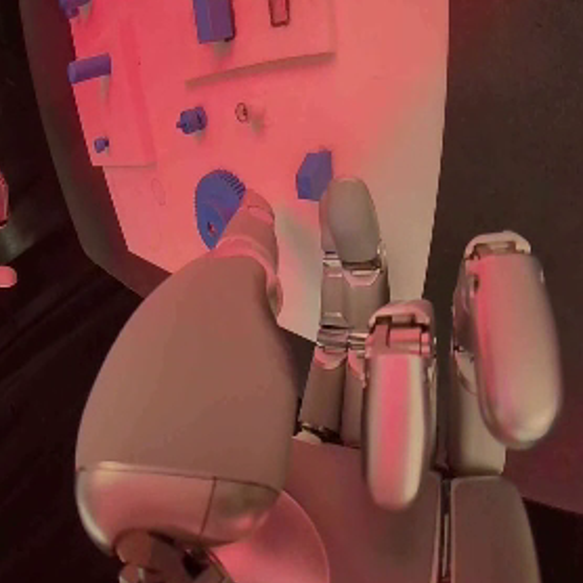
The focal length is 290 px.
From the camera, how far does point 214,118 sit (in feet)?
0.560

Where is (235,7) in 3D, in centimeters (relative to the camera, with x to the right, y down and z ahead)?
(-2.9, -12.1, 11.9)

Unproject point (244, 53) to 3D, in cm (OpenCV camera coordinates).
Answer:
(-2.6, -10.3, 13.1)

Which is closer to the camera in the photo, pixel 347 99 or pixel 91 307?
pixel 347 99

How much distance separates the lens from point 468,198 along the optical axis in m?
0.118

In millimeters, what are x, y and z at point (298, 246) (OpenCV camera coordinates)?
(5, -23, 182)

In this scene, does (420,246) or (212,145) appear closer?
(420,246)

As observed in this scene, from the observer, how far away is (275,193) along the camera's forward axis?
0.173 metres

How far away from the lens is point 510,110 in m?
0.090

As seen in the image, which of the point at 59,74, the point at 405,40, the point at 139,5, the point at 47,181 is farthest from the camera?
the point at 47,181

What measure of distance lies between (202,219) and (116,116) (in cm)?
13.2

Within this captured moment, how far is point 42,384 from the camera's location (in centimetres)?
64.3

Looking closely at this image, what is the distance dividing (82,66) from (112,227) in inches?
8.94

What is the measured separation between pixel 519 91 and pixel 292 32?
0.106m

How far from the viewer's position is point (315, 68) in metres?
0.125

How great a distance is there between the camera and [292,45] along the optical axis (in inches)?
4.63

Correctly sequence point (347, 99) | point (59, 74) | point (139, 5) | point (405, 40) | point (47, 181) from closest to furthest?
1. point (405, 40)
2. point (347, 99)
3. point (139, 5)
4. point (59, 74)
5. point (47, 181)

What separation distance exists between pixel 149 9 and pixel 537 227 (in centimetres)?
26.8

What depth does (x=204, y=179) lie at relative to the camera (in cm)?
19.1

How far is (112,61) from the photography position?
0.185 metres

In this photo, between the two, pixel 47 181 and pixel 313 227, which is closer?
pixel 313 227

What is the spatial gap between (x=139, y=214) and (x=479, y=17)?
1.065 feet

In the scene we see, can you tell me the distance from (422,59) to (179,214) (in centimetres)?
21.5
